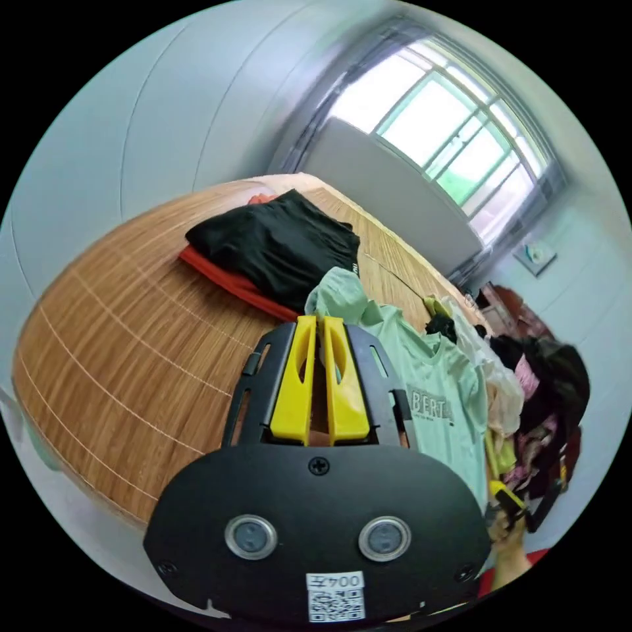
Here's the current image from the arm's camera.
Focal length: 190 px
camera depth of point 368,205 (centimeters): 186.7
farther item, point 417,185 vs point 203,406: point 417,185
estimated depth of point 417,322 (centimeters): 57.6
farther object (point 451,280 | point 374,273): point 451,280
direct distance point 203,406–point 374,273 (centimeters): 60.0
